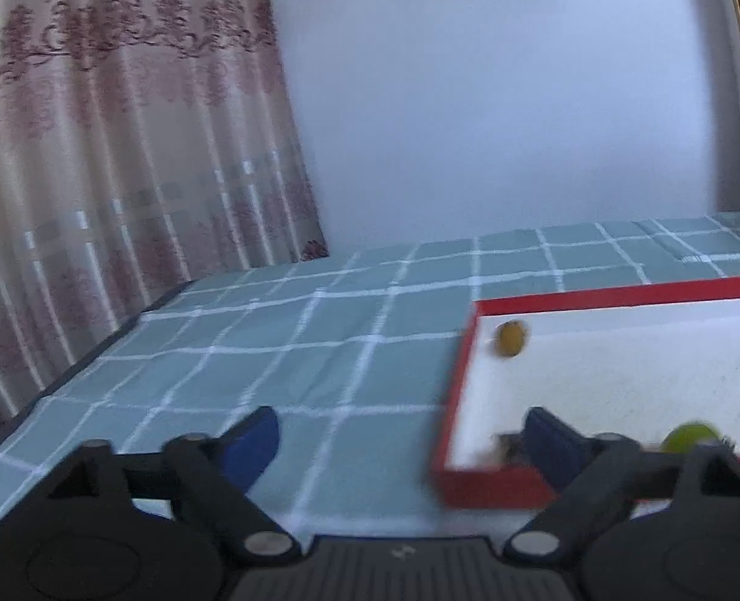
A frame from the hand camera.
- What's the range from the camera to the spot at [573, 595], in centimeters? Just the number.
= 4.7
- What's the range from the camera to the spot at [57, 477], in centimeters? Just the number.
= 7.3
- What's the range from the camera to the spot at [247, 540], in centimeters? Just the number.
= 6.2
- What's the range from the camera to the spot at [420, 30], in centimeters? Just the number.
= 100.4
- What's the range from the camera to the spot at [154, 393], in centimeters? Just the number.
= 40.1
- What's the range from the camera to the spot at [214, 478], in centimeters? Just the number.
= 8.1
